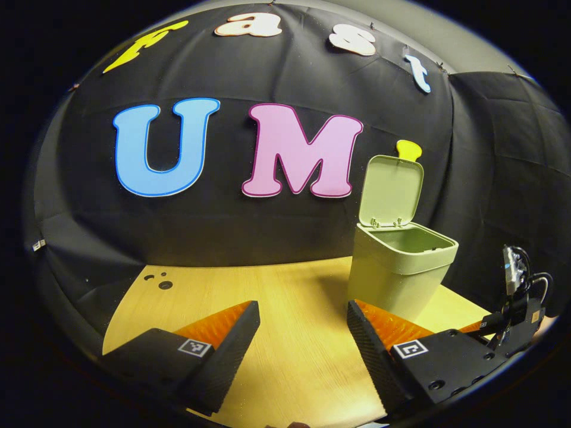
Distance from camera to the bin at <398, 273>: does it exceed 0.4 meters? Return a boolean.
false
Depth estimate for the table at <276, 297>, please. I need it in meters. No need to be exact. Answer in a sentence.
The table at <276, 297> appears at a camera distance of 0.52 meters.
Is it the surface at <176, 169> or the surface at <317, 226> that's closer to the camera? Answer in a sentence.
Of the surface at <176, 169> and the surface at <317, 226>, the camera is closer to the surface at <176, 169>.
Pick the farther one: the surface at <377, 299> or the surface at <191, 200>. Answer in a sentence.
Between the surface at <191, 200> and the surface at <377, 299>, the one that lies farther from the camera is the surface at <191, 200>.
